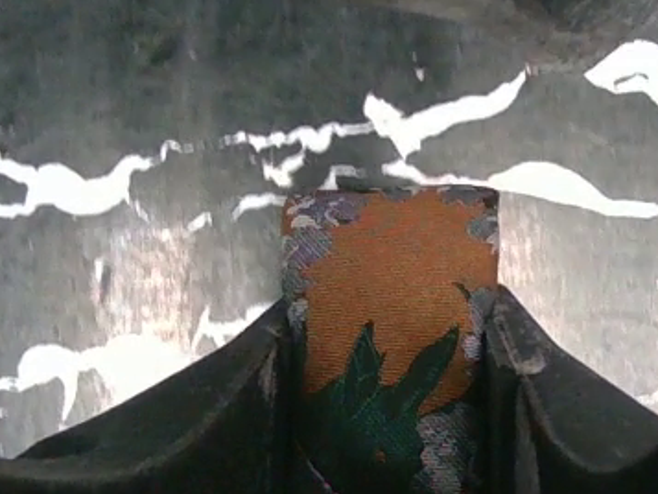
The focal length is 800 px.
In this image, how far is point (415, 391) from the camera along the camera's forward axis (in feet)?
0.379

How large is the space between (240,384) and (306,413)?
25 millimetres

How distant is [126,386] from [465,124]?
3.22 inches

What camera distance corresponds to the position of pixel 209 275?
157 mm

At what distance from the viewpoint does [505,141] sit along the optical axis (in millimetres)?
154

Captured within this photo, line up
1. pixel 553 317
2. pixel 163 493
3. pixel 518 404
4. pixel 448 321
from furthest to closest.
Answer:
pixel 553 317, pixel 448 321, pixel 518 404, pixel 163 493

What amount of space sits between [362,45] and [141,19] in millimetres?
42

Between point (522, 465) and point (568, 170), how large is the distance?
0.086 metres

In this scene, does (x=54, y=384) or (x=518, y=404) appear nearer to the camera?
(x=518, y=404)

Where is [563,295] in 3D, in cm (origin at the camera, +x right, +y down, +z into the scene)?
(4.6, 1.0, 15.4)

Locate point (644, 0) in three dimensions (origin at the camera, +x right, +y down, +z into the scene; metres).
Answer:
(0.031, -0.024, 0.074)

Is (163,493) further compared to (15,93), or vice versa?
(15,93)

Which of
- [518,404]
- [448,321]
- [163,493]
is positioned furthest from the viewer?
[448,321]

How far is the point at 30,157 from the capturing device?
0.519 feet

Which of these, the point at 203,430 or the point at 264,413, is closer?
the point at 203,430

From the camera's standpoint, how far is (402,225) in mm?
124

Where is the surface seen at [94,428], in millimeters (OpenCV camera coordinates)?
(-23, 18, 86)

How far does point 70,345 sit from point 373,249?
6.8 cm

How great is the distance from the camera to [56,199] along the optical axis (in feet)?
0.519

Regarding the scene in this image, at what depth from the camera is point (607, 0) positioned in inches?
2.79

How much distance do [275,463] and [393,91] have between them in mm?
78

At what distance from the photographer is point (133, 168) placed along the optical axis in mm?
157

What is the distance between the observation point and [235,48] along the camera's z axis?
0.512 feet
